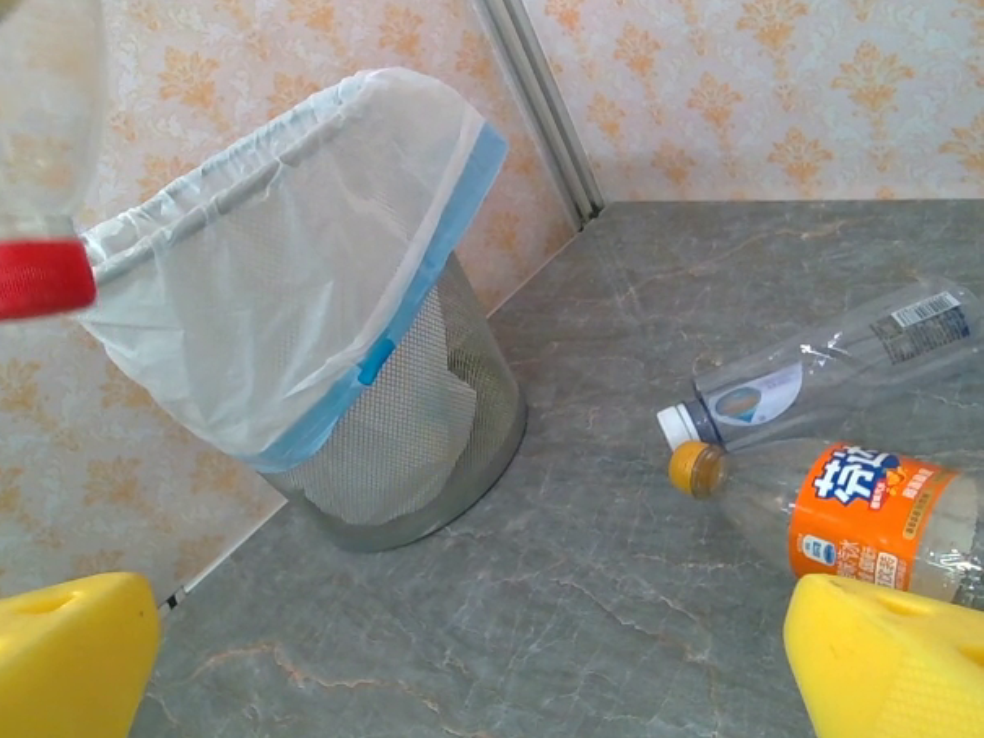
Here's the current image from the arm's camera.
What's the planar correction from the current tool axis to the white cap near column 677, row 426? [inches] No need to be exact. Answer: Right: 5 in, then down: 5 in.
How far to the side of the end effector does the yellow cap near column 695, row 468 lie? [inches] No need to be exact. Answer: Right: 5 in.
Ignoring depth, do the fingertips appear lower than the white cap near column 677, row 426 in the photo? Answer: Yes.
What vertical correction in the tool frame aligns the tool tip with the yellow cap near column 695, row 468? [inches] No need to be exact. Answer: Down: 5 in.
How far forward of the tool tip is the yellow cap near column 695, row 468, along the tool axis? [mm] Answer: 221 mm.
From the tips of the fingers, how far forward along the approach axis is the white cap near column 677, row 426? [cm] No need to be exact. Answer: 26 cm.
